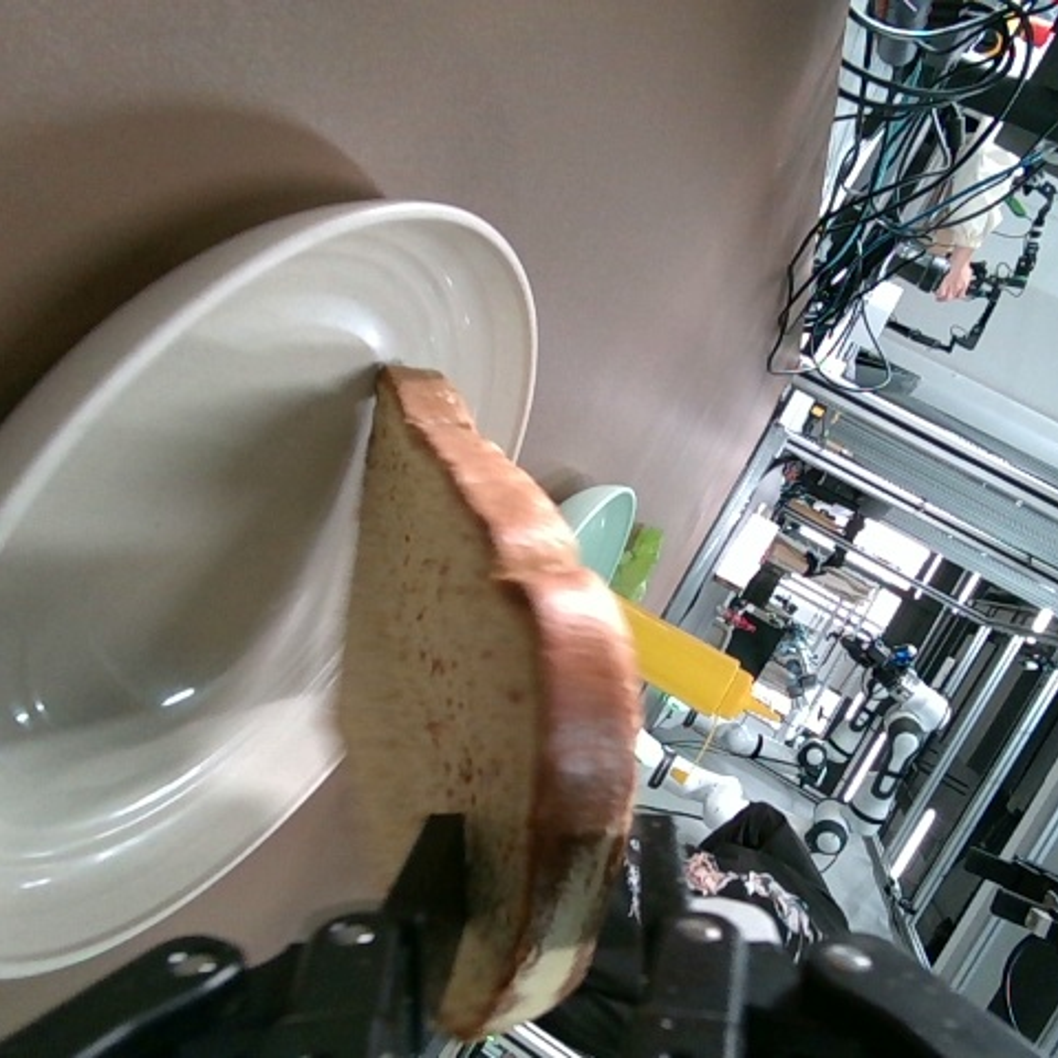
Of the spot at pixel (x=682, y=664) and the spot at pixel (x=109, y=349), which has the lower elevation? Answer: The spot at pixel (x=109, y=349).
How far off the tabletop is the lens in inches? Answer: 4.8 in.
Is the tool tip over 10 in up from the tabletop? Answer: No.
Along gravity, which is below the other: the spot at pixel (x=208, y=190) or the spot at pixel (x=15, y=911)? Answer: The spot at pixel (x=208, y=190).
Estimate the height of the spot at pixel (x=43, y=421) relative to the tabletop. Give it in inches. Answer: 0.7 in.
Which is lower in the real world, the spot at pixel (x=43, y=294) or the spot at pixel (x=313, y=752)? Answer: The spot at pixel (x=43, y=294).
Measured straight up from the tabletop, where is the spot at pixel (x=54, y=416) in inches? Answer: 0.8 in.
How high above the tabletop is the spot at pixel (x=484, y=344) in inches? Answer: 0.7 in.
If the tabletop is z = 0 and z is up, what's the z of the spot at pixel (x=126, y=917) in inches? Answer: 1.0 in.
